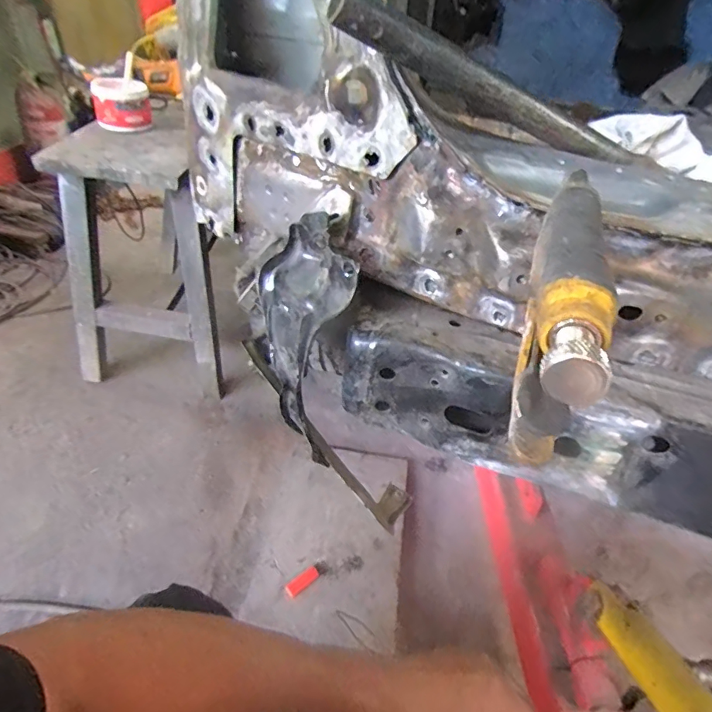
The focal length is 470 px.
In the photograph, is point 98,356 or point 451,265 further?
point 98,356

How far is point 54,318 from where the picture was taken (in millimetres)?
1401

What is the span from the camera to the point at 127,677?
33.6cm

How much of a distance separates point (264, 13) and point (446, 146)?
1.019ft

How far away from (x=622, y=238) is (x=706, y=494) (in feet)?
0.695

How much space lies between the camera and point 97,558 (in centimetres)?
92.9

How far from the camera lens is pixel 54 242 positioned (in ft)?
5.191

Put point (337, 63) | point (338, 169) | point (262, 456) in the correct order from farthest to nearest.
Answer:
point (262, 456), point (338, 169), point (337, 63)

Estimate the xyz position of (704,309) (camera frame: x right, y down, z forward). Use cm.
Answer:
(23.0, -3.1, 31.1)

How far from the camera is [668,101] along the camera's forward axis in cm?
112.9

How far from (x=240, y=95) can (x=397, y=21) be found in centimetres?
17.7

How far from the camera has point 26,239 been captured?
1536 mm

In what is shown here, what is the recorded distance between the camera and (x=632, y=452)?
36.9cm

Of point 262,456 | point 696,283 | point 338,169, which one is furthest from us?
point 262,456

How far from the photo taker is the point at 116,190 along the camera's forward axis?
1.836m

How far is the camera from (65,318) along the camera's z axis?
1.405 meters

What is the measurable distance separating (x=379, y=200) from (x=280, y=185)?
10.5 centimetres

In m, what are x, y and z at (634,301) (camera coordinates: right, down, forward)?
(0.190, -0.037, 0.321)

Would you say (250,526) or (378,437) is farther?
(378,437)

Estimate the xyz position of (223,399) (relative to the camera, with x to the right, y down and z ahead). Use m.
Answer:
(-0.356, 0.116, 1.270)

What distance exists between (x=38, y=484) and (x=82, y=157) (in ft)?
2.255

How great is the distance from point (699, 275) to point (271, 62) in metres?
0.475
